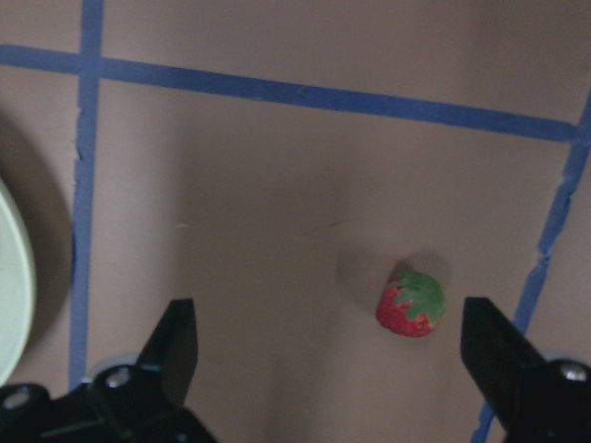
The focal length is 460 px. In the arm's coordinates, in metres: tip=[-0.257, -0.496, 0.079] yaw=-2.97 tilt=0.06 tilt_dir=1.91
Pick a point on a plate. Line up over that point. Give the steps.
Plate: pixel (2, 264)
Where the gripper would land: (318, 238)
Error right in the picture ≈ -0.163 m
Error up in the picture ≈ -0.009 m
Picture right, in the arm's axes = (cos(yaw), sin(yaw)) = (cos(-2.97), sin(-2.97)) = (-0.985, -0.171)
Picture up, in the arm's axes = (-sin(yaw), cos(yaw)) = (0.171, -0.985)
Move = error right × picture right + error up × picture up = -0.163 × (-0.985, -0.171) + (-0.009) × (0.171, -0.985) = (0.159, 0.037) m
New position = tip + move = (-0.257, -0.496) + (0.159, 0.037) = (-0.098, -0.459) m
Distance to move = √(0.159² + 0.037²) = 0.163 m
Lined up before moving (within 0.02 m)? 0.163 ≥ 0.02, so no
